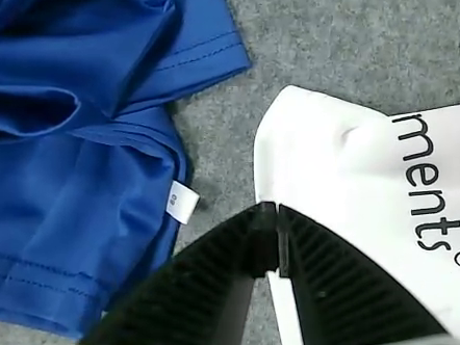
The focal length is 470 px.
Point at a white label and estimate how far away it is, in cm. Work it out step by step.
Location: (182, 198)
Opposite edges: (173, 217), (187, 188)
Size in pixels = √((187 − 173)² + (217 − 188)²) = 32 px
True size ≈ 1.3 cm
Depth = focal length × true size / size in pixels = 470 × 1.3 / 32 = 19.1 cm
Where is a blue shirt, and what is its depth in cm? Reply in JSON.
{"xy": [101, 20], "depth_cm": 19.4}
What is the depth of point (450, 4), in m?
0.20
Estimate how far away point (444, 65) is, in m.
0.20
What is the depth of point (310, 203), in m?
0.19
